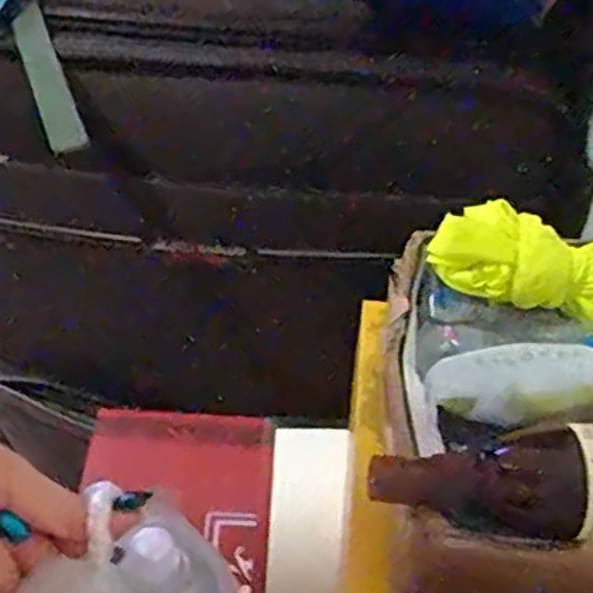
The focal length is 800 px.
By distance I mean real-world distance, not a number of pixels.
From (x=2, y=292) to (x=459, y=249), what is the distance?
375 millimetres

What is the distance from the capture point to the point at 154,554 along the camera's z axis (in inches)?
12.93

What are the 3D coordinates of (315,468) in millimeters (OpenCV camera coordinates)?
(14, 124, 571)

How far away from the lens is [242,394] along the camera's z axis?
591 millimetres

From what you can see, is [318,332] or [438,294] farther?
[318,332]

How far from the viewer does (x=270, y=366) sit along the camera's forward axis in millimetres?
579

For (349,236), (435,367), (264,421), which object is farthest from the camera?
(264,421)

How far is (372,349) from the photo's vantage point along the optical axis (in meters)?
0.491

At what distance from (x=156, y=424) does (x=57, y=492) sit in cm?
28.5

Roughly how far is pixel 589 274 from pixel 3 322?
17.05 inches

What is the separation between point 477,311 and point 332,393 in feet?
0.592

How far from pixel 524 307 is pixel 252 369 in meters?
0.239

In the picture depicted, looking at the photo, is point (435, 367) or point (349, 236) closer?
point (435, 367)

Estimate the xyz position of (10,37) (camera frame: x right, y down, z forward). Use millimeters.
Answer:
(-181, -164, 521)

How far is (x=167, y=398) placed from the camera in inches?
23.95

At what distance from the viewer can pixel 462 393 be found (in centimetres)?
35.2

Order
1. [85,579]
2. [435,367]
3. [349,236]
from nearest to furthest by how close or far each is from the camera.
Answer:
[85,579] → [435,367] → [349,236]

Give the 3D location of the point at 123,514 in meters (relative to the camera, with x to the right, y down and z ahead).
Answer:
(-0.067, 0.084, 0.306)

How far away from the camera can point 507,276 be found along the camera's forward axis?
39.0 centimetres

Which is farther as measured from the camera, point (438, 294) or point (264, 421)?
point (264, 421)

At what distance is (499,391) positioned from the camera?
348 millimetres

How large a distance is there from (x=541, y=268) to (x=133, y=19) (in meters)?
0.335

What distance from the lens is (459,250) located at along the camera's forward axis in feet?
1.283
